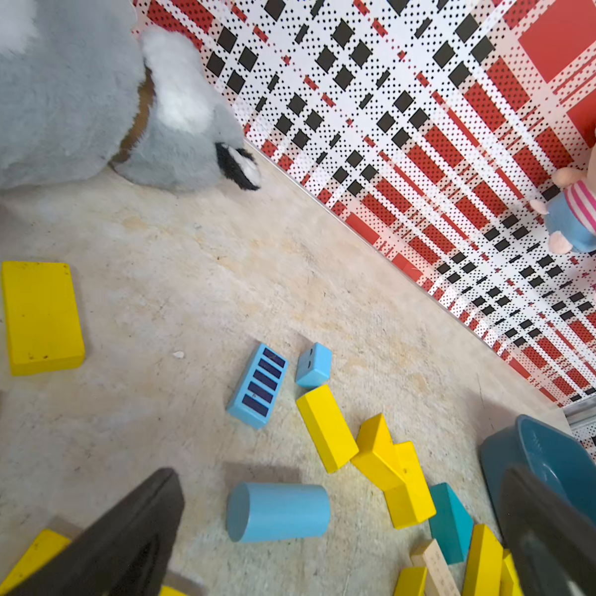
[request] Compute the distance along the gripper's forward axis from the finger tips to the chunky yellow block at [43, 330]. [centimeters] Tell me briefly.
[reply] It's 9.3 centimeters.
[request] To reach the light-blue cylinder at [272, 512], how far do I go left or right, up or down, forward or back in centimeters? Tell me briefly.
[reply] You'd move 4.0 centimeters to the left, 11.0 centimeters down and 6.1 centimeters forward.
[request] Tool tip moves 20 centimeters along its heading. Still short of the yellow brick at [378, 462] afterwards? Answer yes or no.
[reply] No
[request] Right or left: which way to slide the gripper toward the chunky yellow block at [43, 330]? Tell me briefly.
[reply] Should be left.
[request] How far sideways must you move the gripper to be aligned with the light-blue block at [256, 396] in centimeters? Tell me briefly.
[reply] Roughly 6.1 centimeters to the left.
